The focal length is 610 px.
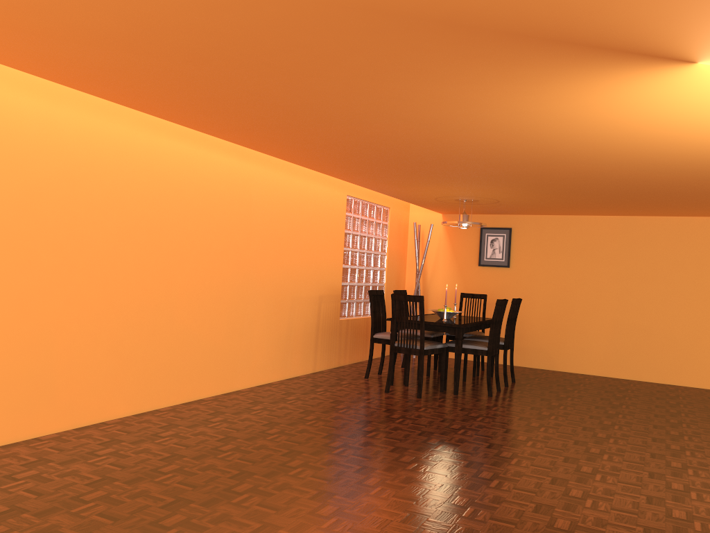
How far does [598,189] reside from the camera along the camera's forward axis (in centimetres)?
481

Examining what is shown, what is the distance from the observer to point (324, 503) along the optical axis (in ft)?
8.29

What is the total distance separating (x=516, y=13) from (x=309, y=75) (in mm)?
927

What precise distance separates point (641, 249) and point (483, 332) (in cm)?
186

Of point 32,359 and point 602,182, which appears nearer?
point 32,359

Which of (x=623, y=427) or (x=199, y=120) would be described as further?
(x=623, y=427)

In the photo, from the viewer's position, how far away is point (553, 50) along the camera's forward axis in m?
2.00

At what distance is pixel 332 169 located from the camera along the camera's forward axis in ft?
15.2

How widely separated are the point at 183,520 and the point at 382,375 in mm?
3631

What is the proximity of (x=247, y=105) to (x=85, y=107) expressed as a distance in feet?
3.49

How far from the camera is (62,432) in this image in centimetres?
332

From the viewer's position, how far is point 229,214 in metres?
4.51

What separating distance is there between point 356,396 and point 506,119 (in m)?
2.60

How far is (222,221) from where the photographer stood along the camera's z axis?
4.44 m

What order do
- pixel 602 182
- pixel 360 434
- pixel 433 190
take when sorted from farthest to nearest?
pixel 433 190
pixel 602 182
pixel 360 434

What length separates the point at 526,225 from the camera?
6965mm

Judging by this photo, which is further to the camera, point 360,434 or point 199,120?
point 360,434

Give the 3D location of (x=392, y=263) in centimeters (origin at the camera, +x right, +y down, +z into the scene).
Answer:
(44, -4, 722)

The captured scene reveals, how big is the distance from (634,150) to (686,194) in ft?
5.89

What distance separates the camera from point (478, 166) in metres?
4.16

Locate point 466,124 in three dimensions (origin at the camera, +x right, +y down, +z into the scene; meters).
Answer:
(0.55, -0.70, 3.04)

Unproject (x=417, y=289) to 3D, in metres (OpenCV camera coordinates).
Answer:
(0.73, 0.26, 7.20)

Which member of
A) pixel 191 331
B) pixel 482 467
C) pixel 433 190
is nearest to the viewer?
pixel 482 467
